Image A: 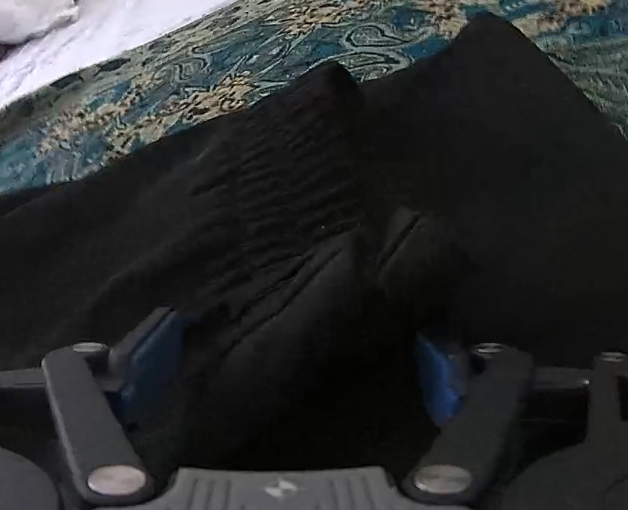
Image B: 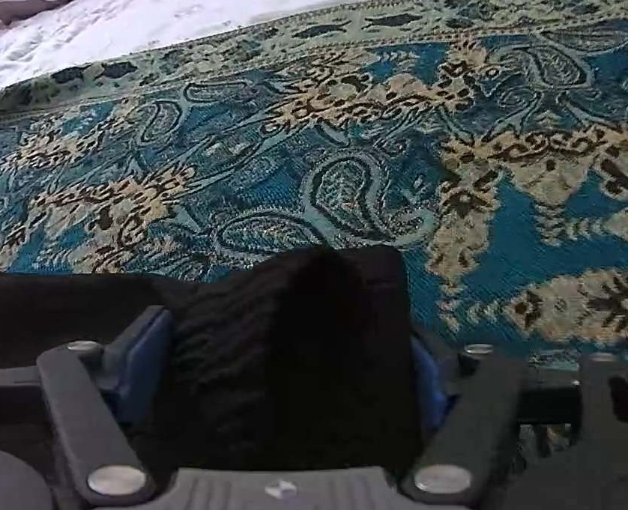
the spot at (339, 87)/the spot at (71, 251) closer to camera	spot at (71, 251)
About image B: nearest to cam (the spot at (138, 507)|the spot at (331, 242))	spot at (138, 507)
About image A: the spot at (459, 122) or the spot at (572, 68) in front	spot at (459, 122)
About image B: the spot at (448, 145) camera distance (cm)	22.8
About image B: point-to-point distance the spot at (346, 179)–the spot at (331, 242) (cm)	3.8
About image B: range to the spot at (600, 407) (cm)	7.4
